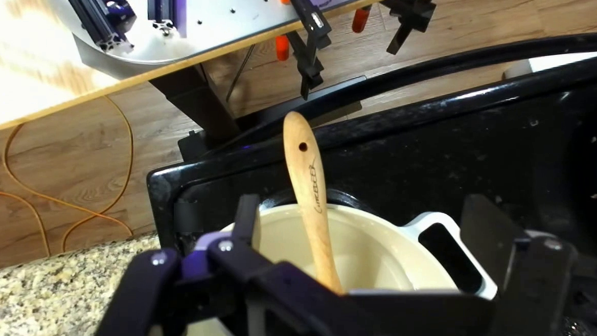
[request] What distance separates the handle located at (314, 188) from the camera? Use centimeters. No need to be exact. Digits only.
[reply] 25
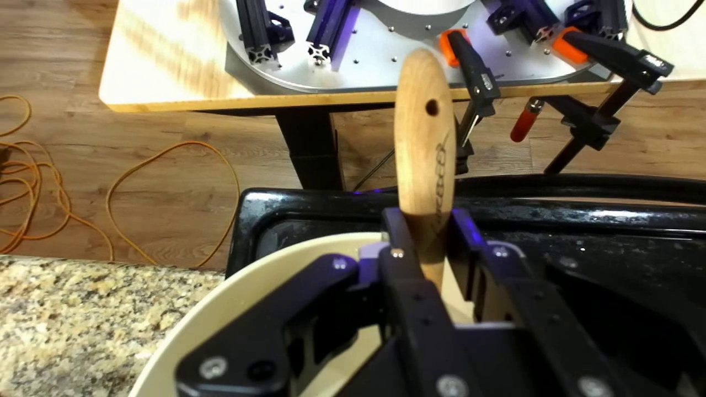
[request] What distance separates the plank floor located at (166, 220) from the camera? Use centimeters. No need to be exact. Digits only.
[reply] 134
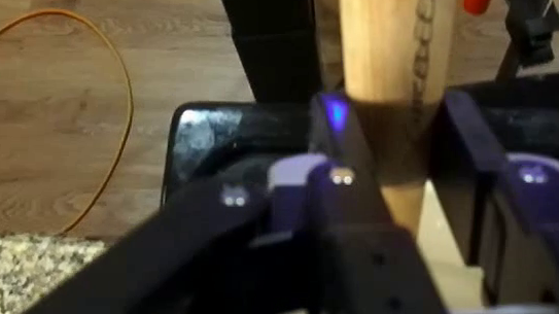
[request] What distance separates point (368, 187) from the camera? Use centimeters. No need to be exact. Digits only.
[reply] 13
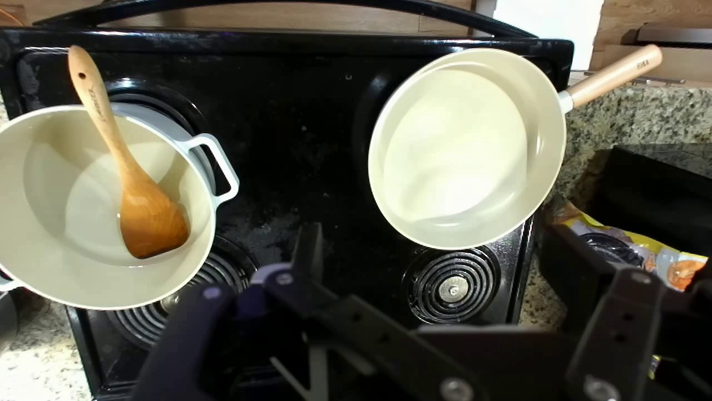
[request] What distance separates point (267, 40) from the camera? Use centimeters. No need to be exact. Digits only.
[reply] 52
